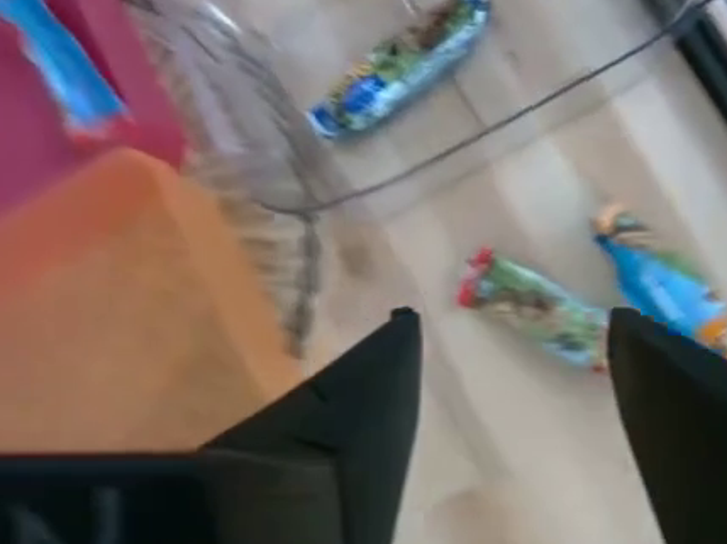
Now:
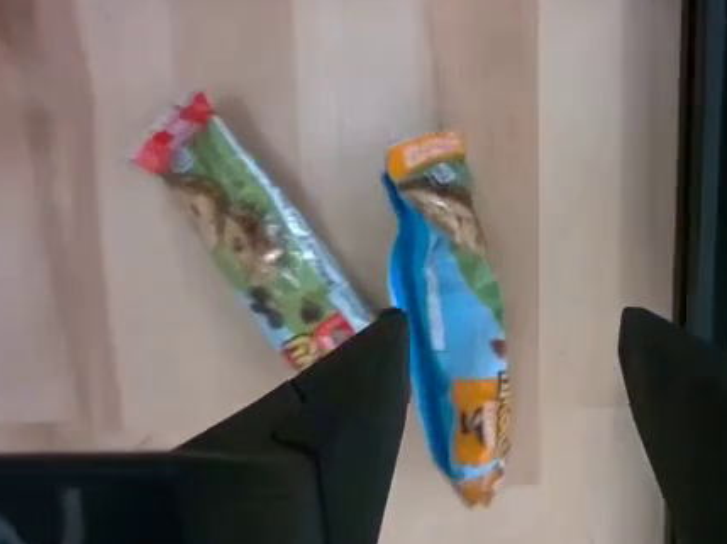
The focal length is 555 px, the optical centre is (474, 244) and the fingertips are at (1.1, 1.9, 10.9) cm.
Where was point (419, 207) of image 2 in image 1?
[623, 243]
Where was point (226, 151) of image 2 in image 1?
[508, 269]
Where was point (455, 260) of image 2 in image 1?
[659, 261]
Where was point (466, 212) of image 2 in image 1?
[651, 234]
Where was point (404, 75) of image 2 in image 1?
[571, 190]
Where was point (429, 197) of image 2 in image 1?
[628, 234]
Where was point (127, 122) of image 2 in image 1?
[440, 287]
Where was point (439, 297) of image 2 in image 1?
[663, 288]
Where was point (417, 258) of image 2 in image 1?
[637, 272]
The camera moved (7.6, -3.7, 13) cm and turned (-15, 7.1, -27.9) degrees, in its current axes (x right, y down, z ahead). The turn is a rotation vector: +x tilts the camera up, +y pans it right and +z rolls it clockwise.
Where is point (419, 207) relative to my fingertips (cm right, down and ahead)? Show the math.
Same point in image 1: (623, 243)
Lens distortion: small
Without the rotation = (623, 243) rotated by (15, -7.1, 27.9) degrees = (574, 156)
Disparity in x = 574 − 419 = 155 px
Pixels from centre = 574 − 474 = 100 px
Depth = (focal length × move right − pixels from centre × move ahead) ÷ disparity = (555 × 7.6 − 100 × 13) ÷ 155 = (4218 − 1300) ÷ 155 = 2918 ÷ 155 = 18.8 cm
Right of the camera = (x − centre x) × depth ÷ focal length = (419 − 474) × 18.8 ÷ 555 = -1.9 cm
Down from the camera = (y − centre y) × depth ÷ focal length = (207 − 244) × 18.8 ÷ 555 = -1.3 cm
Offset = (right, down, depth) − fingertips = (-1.9, -1.3, 18.8) − (1.1, 1.9, 10.9) = (-3.0, -3.2, 7.9) cm
Between the fingers? no
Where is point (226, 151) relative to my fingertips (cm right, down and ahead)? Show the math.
Same point in image 1: (508, 269)
Lens distortion: small
Without the rotation = (508, 269) rotated by (15, -7.1, 27.9) degrees = (461, 124)
Disparity in x = 461 − 226 = 235 px
Pixels from centre = 461 − 474 = -13 px
Depth = (focal length × move right − pixels from centre × move ahead) ÷ disparity = (555 × 7.6 − (-13) × 13) ÷ 235 = (4218 − (-169)) ÷ 235 = 4387 ÷ 235 = 18.7 cm
Right of the camera = (x − centre x) × depth ÷ focal length = (226 − 474) × 18.7 ÷ 555 = -8.4 cm
Down from the camera = (y − centre y) × depth ÷ focal length = (151 − 244) × 18.7 ÷ 555 = -3.1 cm
Offset = (right, down, depth) − fingertips = (-8.4, -3.1, 18.7) − (1.1, 1.9, 10.9) = (-9.5, -5.0, 7.8) cm
Between the fingers? no
